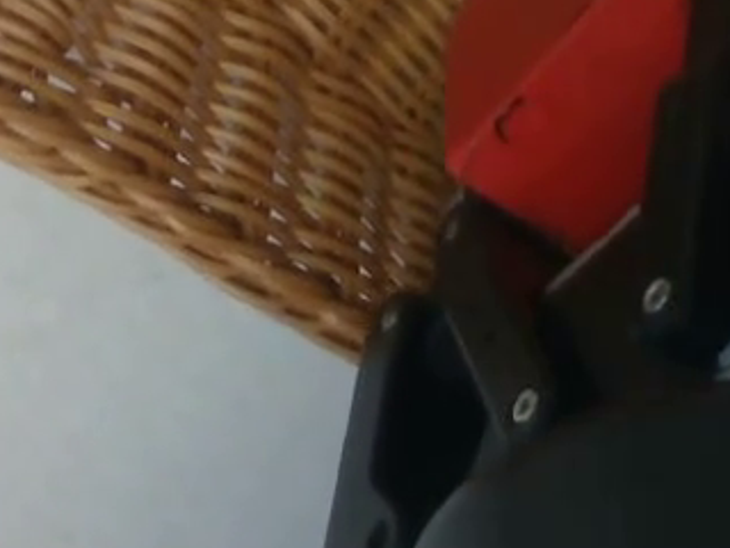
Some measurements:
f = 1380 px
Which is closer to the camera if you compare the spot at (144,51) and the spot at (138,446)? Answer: spot at (144,51)
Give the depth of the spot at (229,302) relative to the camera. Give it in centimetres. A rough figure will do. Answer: 38
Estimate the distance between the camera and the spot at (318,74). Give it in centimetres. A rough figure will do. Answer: 31
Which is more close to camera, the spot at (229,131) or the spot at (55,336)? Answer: spot at (229,131)
